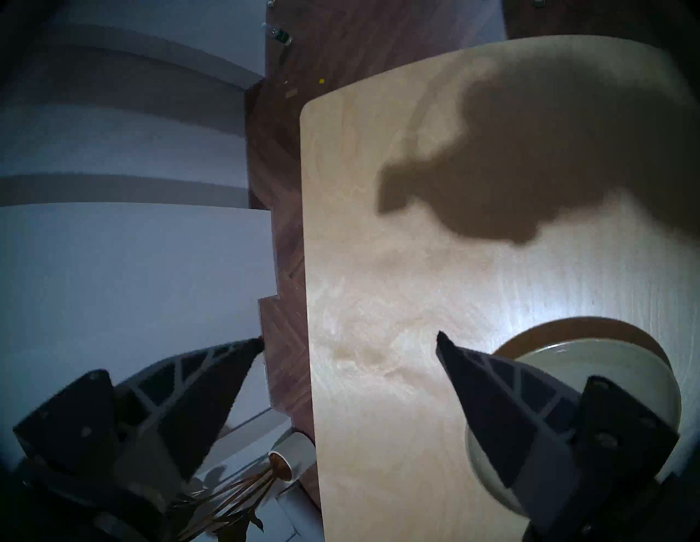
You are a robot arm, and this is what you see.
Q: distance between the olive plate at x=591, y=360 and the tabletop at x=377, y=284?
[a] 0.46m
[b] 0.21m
b
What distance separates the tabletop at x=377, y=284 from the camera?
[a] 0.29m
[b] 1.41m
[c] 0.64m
a
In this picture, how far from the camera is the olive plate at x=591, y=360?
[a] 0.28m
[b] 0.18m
b
